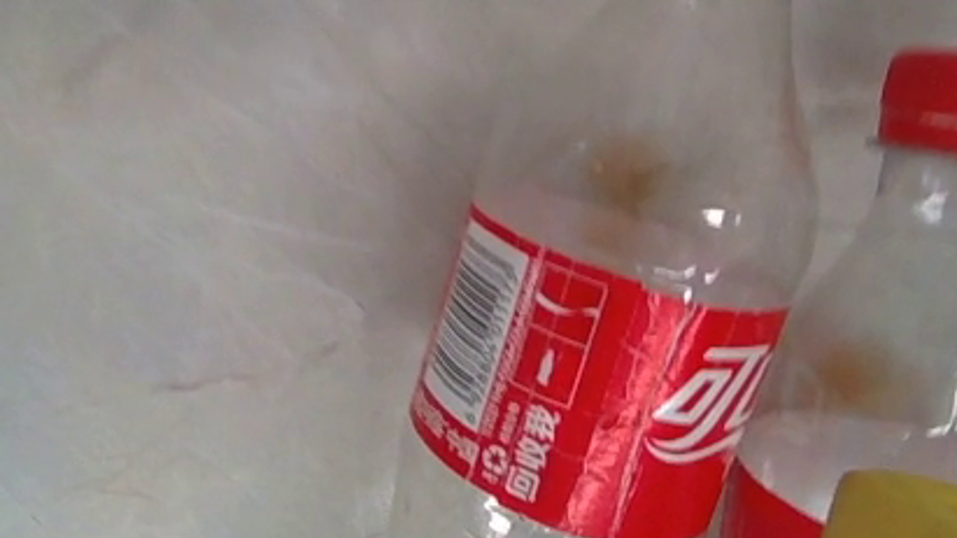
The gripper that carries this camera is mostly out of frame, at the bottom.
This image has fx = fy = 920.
Forward gap along the tool axis between gripper tips and the close bottle located at (643, 222)? Answer: about 6.8 centimeters
how much sideways and how much vertical for the gripper to target the smooth red plastic cap located at (953, 101) Answer: right: 9.8 centimeters, up: 1.7 centimeters
Would the gripper have to move left or right to meet the close bottle located at (643, 222)? Answer: right
